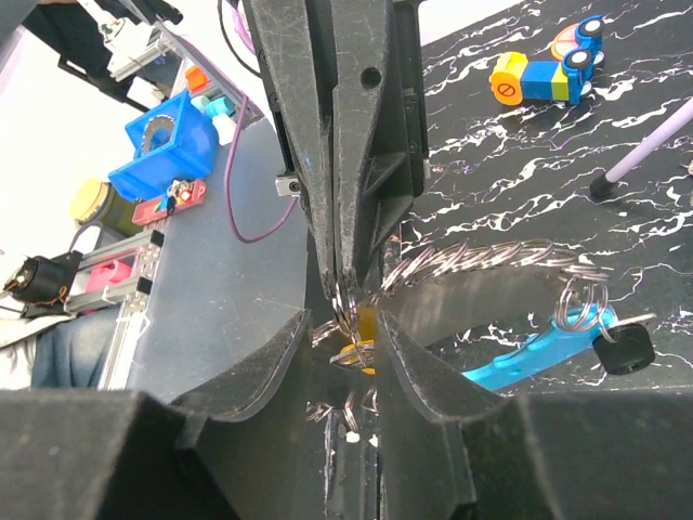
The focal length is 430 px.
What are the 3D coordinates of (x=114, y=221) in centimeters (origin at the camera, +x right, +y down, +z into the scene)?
(-123.1, -22.6, 222.9)

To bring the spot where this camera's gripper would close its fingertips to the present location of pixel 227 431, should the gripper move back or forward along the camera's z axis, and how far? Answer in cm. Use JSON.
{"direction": "back", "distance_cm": 10.4}

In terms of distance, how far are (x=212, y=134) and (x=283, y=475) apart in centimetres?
94.8

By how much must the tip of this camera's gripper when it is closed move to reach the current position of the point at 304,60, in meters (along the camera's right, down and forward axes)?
(-0.015, -0.098, 0.014)

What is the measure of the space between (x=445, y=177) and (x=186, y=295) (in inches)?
19.81

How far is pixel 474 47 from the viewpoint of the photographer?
0.67 metres

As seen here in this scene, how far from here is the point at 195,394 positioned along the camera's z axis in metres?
0.08

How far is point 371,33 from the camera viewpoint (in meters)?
0.16

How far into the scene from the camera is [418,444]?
0.06 metres

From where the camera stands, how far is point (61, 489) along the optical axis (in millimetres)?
29

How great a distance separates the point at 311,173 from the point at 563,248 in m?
0.40

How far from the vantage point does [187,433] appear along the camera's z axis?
42 mm

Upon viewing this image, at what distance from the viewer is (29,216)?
84.02 inches

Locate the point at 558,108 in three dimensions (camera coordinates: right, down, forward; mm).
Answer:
(273, -201, 544)

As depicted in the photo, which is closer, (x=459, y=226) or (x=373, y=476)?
(x=373, y=476)

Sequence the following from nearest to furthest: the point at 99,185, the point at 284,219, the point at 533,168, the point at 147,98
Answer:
1. the point at 533,168
2. the point at 284,219
3. the point at 147,98
4. the point at 99,185

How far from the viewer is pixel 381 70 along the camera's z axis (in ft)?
0.52

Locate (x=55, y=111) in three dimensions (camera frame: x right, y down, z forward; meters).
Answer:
(-1.525, -0.802, 2.196)

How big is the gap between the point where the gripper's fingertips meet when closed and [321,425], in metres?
0.42

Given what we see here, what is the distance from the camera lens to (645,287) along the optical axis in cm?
41.2

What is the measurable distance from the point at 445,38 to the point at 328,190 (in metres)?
0.68

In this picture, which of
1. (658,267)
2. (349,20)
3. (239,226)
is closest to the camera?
(349,20)

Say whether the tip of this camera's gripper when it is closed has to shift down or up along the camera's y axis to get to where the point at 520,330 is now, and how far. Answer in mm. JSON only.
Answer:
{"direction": "down", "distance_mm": 52}

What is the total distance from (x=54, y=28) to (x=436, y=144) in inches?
56.10

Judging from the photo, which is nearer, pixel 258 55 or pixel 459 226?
pixel 258 55

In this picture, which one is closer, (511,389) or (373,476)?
(511,389)

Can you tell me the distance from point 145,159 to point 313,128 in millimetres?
813
